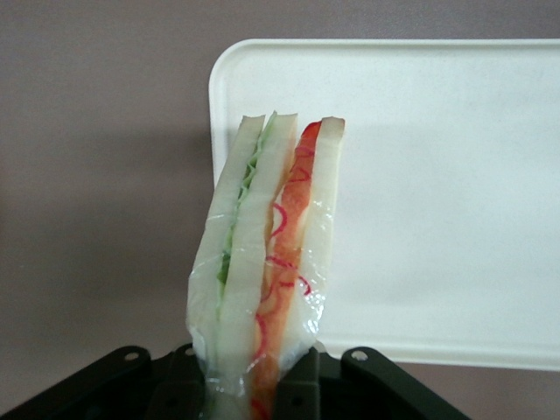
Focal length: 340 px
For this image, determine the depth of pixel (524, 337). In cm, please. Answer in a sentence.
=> From the viewpoint of this photo, pixel (524, 337) is 30.3 centimeters away.
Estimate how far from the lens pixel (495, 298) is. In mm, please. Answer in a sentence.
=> The camera is separated from pixel (495, 298) by 292 millimeters.
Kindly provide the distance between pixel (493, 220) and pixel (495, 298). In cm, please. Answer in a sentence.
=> The distance from pixel (493, 220) to pixel (495, 298) is 7.4 centimeters.
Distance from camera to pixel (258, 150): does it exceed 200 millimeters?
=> No
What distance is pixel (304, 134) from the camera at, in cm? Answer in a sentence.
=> Relative to the camera, pixel (304, 134) sits at a depth of 15.3 centimeters.
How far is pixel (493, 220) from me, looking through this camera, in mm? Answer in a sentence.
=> In camera coordinates, pixel (493, 220) has a depth of 270 millimeters.
